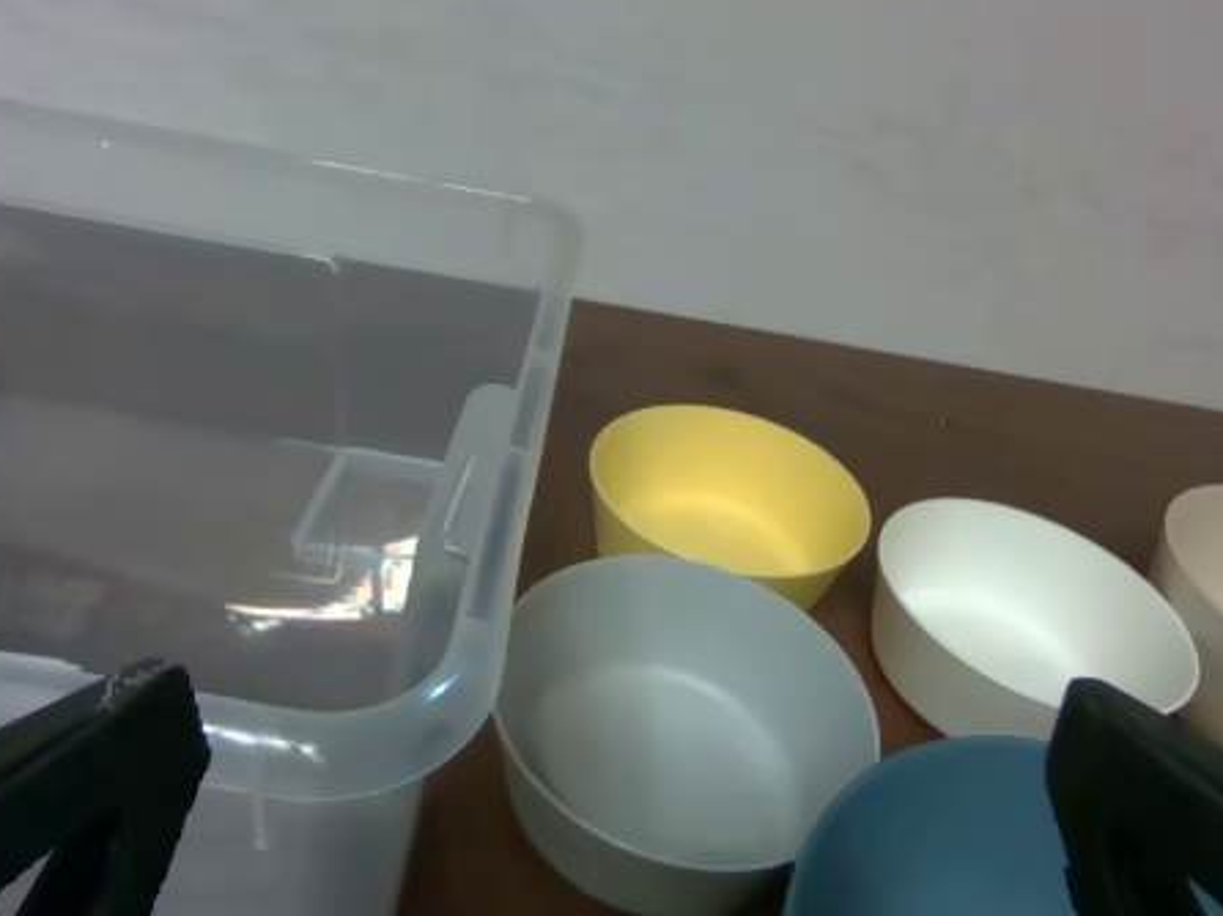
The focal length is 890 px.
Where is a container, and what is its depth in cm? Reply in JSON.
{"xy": [1013, 612], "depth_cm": 38.5}
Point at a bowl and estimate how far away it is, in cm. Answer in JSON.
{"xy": [689, 736], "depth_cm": 30.3}
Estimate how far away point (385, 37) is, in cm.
51.3
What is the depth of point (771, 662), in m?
0.303
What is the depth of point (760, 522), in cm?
41.3
